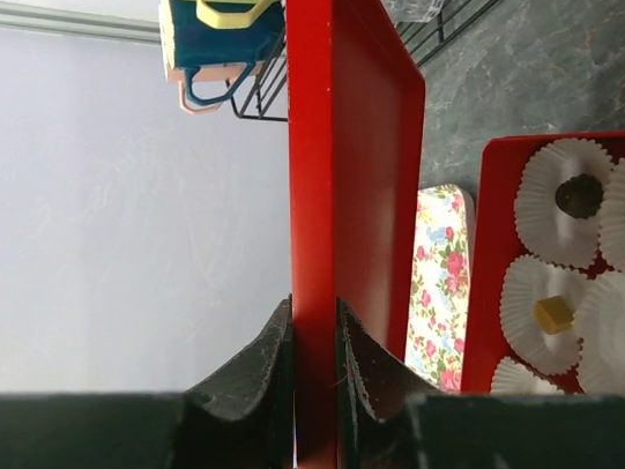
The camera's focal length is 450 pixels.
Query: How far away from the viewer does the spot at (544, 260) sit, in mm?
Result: 312 millimeters
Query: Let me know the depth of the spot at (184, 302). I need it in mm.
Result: 856 millimeters
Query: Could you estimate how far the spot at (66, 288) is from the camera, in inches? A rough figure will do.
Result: 31 inches
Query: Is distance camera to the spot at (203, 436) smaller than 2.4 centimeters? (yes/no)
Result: no
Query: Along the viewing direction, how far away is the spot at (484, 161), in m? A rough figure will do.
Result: 0.31 meters
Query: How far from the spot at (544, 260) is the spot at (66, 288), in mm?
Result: 769 millimeters
